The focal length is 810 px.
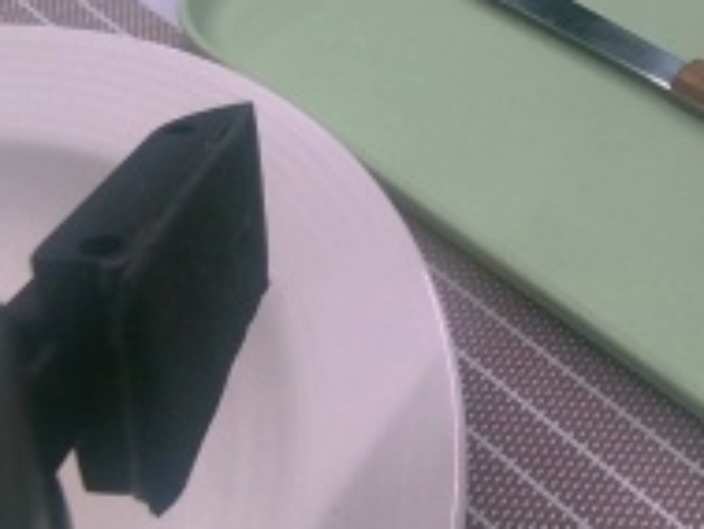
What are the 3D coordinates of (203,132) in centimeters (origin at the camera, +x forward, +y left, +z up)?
(10.2, 1.8, 1.6)

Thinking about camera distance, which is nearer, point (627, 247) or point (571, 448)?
point (571, 448)

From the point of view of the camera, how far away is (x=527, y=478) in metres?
0.166

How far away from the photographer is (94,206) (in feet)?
0.287

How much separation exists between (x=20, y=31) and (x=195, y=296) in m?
0.141

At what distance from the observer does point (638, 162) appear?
208 mm

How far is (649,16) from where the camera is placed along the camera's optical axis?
24.1 cm

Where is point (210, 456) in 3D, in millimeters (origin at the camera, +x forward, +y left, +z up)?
(166, 27, -37)

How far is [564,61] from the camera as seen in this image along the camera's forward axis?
0.761ft

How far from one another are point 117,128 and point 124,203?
109mm

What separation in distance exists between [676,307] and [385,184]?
3.04 inches

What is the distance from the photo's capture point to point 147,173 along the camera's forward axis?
94 mm

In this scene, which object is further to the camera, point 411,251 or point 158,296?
point 411,251

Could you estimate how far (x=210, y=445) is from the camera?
168 mm

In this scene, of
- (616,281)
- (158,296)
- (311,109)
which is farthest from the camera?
(311,109)

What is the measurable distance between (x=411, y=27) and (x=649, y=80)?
0.074 m

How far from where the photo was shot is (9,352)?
7.5 centimetres

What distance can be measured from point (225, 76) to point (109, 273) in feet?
0.396

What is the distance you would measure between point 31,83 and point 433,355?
0.117 m

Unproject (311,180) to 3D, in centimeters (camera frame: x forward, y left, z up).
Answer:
(17.3, 0.8, 1.8)

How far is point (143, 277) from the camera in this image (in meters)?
0.079

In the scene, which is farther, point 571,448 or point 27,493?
point 571,448

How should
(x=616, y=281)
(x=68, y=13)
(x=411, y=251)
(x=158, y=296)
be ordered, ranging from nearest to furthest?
(x=158, y=296)
(x=411, y=251)
(x=616, y=281)
(x=68, y=13)
